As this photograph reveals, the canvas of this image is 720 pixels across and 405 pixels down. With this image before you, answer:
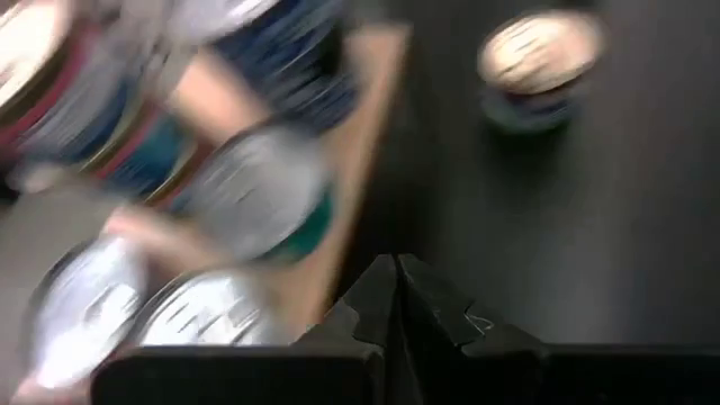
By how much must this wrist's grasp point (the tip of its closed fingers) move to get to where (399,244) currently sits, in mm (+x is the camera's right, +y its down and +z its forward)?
(26, 19, 248)

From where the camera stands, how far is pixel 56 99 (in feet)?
0.513

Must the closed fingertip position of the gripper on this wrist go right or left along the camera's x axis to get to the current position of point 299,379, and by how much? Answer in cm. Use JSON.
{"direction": "left", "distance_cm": 1.6}

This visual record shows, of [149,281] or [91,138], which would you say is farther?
[149,281]

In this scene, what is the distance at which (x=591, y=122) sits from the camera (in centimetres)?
34.5

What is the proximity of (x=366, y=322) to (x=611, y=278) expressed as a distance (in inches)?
12.04

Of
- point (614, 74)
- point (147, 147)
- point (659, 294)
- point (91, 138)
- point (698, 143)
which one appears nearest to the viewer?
point (91, 138)

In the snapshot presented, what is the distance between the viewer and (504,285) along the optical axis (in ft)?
1.035

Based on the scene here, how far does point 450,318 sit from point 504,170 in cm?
31.6

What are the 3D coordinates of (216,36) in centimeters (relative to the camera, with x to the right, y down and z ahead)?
(-6.9, -8.0, 17.1)

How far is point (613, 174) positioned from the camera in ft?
1.053

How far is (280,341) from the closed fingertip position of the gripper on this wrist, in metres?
0.103

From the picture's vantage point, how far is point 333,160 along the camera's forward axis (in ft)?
0.783

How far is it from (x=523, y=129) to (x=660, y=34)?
0.163 m

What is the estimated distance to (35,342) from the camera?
0.213m

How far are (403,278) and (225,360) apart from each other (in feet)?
0.196

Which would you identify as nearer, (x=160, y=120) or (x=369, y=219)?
(x=160, y=120)

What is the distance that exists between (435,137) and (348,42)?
19.6 cm

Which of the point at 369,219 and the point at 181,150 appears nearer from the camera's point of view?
the point at 181,150

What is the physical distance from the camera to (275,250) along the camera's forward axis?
0.646 feet

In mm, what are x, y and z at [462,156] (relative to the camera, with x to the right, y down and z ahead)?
(102, -50, 372)

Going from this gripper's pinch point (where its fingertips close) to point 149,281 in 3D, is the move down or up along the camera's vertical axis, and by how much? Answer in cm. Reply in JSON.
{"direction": "down", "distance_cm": 2.6}

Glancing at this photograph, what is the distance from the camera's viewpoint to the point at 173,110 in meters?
0.211

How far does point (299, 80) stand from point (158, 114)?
8.0 centimetres

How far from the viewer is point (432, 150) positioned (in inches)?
15.17

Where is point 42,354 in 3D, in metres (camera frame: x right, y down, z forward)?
(-0.186, 0.086, 0.209)

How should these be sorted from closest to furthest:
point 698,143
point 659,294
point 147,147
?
point 147,147 < point 659,294 < point 698,143
